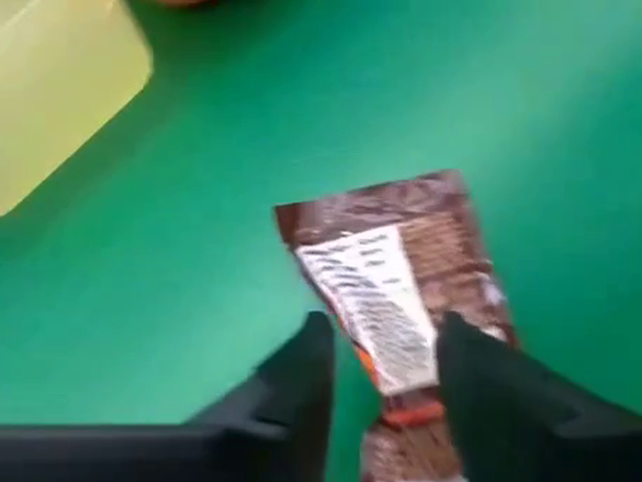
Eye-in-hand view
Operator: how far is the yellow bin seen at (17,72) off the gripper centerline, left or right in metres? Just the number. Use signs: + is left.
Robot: 0.122
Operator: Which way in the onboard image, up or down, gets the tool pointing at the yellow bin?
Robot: up
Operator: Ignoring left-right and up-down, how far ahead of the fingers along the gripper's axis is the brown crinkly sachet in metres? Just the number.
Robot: 0.073
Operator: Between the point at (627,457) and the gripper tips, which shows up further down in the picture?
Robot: the point at (627,457)
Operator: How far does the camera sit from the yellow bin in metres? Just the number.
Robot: 0.155
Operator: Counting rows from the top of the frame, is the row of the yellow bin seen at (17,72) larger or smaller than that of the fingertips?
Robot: smaller
